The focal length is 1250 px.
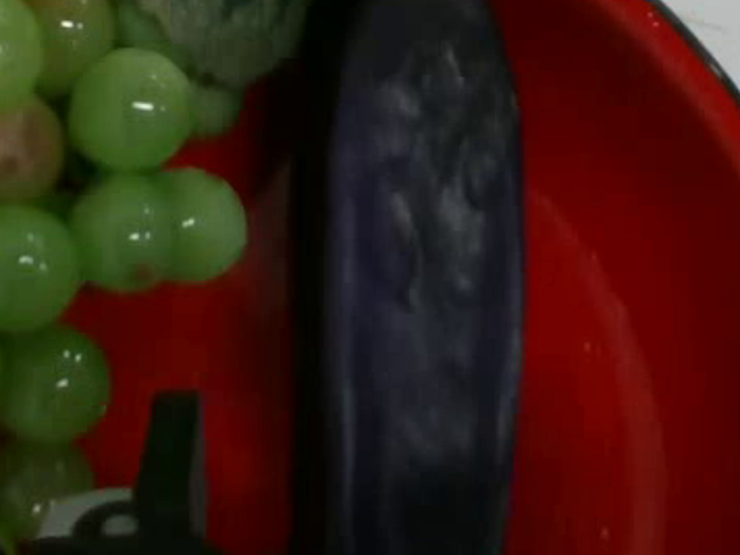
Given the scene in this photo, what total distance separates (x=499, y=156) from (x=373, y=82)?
26 mm

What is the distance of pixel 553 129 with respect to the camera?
0.263 m

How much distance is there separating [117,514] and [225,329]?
11.9cm

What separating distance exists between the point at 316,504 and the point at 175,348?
0.185ft

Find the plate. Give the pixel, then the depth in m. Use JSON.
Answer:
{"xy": [647, 335], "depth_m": 0.260}

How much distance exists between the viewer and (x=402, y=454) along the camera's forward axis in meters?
0.211

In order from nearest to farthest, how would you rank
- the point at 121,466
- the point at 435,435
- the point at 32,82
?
the point at 32,82 < the point at 435,435 < the point at 121,466

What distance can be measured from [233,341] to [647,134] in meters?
0.092

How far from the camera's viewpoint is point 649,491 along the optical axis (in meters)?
0.256

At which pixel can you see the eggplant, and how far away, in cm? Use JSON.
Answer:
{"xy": [410, 294], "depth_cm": 21.6}

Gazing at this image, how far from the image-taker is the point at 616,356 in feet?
0.860

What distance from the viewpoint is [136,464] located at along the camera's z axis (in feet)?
0.821

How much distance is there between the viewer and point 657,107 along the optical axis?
0.248 metres

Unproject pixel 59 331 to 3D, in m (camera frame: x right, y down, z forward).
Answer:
(-0.050, 0.009, 0.200)

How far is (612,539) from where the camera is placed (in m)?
0.256

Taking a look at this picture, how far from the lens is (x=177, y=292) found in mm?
259

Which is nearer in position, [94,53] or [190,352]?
[94,53]

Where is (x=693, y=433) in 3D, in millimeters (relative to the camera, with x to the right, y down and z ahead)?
(63, 31, 253)

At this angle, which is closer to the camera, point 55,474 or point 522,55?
point 55,474
